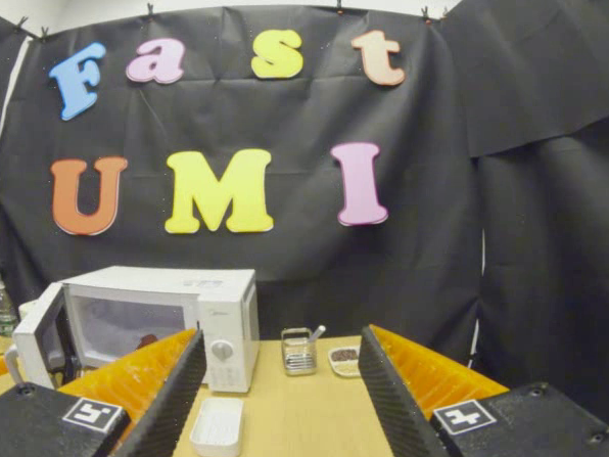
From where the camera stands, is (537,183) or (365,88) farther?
(365,88)

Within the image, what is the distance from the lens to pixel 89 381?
86mm

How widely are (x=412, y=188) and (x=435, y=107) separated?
35.5 cm

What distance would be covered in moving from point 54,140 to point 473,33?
1.620 meters

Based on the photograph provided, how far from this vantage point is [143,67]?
1007 millimetres

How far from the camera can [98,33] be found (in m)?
0.965

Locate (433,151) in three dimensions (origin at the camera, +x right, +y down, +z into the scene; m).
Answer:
(0.454, -0.291, 1.043)

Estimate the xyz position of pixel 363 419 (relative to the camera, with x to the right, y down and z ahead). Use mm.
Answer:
(115, 396, 494)

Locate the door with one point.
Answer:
(38, 345)

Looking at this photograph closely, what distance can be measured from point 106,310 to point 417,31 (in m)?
1.591

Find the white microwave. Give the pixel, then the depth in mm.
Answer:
(189,305), 588 mm

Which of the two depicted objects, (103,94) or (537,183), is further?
(103,94)

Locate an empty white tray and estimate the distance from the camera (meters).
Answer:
[218,426], 0.419 meters

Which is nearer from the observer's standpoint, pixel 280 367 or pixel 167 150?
pixel 280 367

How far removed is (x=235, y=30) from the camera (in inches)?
41.09

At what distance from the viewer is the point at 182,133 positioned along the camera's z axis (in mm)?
1034

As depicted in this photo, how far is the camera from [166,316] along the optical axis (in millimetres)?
838

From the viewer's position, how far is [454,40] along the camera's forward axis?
97.4 centimetres

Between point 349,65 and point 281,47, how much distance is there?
10.77 inches

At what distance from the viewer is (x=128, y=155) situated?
1000 mm
